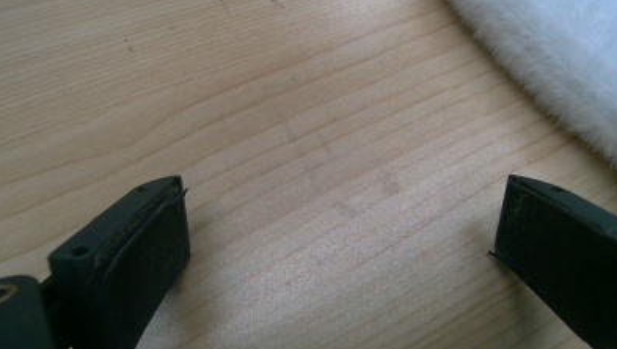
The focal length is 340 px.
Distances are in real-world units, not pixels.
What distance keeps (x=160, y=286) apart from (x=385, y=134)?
0.288 ft

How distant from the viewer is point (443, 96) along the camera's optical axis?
0.13 meters

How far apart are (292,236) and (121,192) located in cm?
5.9

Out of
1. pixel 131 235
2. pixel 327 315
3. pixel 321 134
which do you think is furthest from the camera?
pixel 321 134

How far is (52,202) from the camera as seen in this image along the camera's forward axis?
106mm

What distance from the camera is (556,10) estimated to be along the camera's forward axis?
14.0cm

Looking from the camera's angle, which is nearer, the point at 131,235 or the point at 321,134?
the point at 131,235

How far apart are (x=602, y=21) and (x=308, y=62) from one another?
119 mm

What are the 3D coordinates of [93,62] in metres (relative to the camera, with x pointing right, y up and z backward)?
(-0.084, 0.044, -0.130)

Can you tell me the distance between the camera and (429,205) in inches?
4.58

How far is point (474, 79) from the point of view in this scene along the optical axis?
0.14 meters

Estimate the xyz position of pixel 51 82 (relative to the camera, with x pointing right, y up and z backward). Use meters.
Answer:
(-0.097, 0.035, -0.126)

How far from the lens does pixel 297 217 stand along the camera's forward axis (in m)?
0.11

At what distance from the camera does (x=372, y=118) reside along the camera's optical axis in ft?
0.41

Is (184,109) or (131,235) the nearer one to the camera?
(131,235)

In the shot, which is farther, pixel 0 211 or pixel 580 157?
pixel 580 157

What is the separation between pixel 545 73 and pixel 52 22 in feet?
0.65

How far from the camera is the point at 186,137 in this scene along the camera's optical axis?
119 millimetres

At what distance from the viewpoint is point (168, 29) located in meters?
0.14

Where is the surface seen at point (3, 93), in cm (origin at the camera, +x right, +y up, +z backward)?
(-11.3, 3.0, -12.3)

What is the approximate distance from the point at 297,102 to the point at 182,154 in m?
0.04

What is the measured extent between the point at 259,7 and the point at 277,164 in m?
0.07

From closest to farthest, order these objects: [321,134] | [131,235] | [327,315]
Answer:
1. [131,235]
2. [327,315]
3. [321,134]
